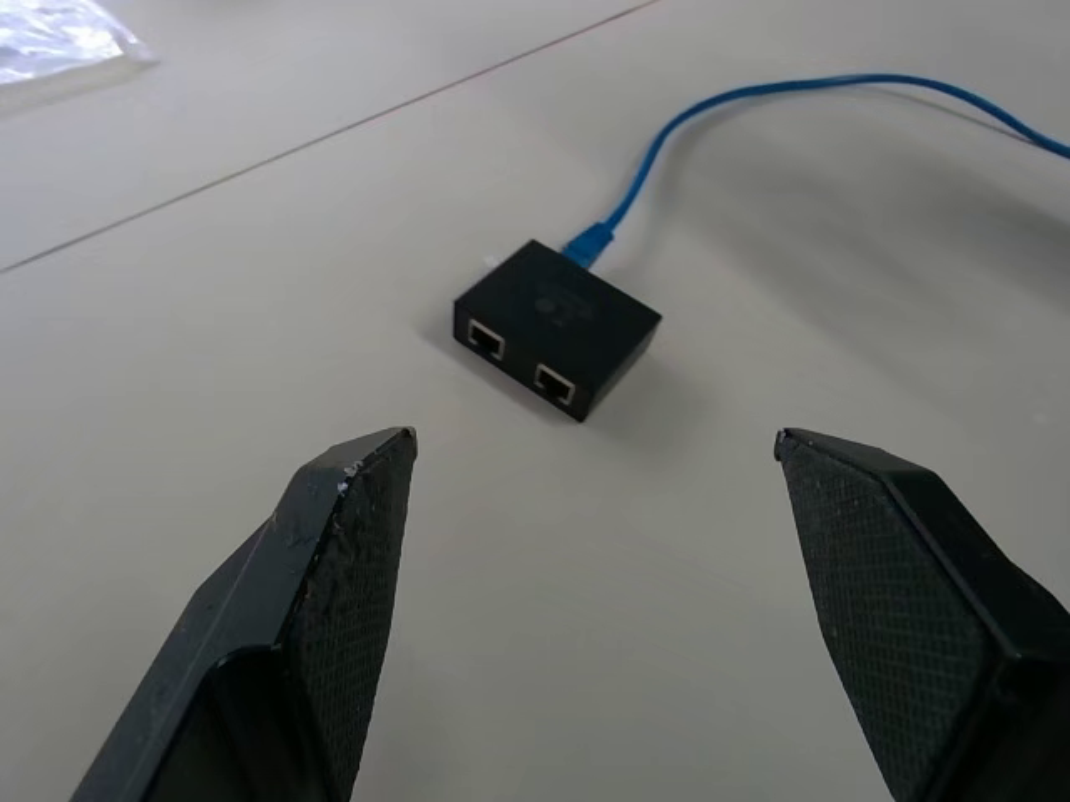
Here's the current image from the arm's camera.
Query: Any idea how wide the small black box at (540, 318) is, in millimeters?
Result: 55 mm
Query: Tell me the distance from the camera to the small black box at (540, 318). Use millimeters.
Result: 206 mm
